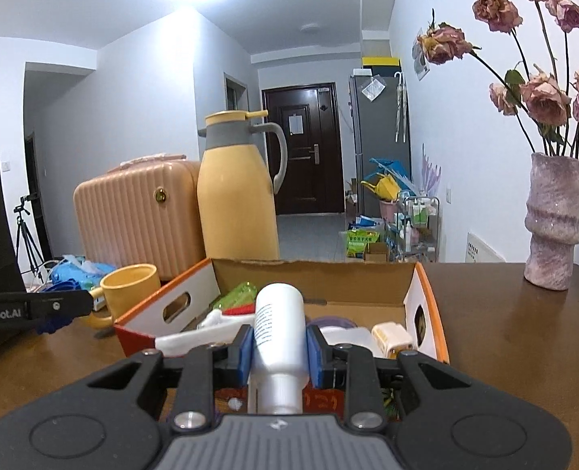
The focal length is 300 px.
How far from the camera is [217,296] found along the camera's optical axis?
0.485m

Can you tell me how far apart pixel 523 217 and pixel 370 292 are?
32.03 inches

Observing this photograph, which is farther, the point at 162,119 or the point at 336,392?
the point at 162,119

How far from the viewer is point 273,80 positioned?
171.48 inches

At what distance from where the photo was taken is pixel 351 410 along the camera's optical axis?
0.059 m

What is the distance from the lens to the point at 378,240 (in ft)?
8.656

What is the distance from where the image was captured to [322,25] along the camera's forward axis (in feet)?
10.312

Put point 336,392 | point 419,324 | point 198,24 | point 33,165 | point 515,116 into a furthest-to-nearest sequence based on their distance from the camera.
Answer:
point 33,165, point 198,24, point 515,116, point 419,324, point 336,392

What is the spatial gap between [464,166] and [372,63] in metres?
1.954

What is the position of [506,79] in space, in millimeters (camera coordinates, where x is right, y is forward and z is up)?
(322, 315, 241)

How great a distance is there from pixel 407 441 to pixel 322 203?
15.275 ft

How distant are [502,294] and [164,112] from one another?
2.999 metres

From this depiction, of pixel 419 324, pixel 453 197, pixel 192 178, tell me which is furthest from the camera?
pixel 453 197

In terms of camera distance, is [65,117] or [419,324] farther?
[65,117]

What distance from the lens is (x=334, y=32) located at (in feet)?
11.075

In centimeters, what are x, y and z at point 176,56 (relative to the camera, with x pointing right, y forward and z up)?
(-108.5, 243.5, 179.3)

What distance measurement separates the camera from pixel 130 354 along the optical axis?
278 mm

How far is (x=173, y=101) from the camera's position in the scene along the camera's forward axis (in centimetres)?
256.1

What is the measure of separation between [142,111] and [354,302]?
305.3 centimetres

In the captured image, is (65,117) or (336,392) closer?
(336,392)

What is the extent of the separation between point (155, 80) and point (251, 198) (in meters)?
2.842

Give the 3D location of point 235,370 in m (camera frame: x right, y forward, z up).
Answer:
(-0.017, 0.089, -0.044)

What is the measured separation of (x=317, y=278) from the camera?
1.435 ft
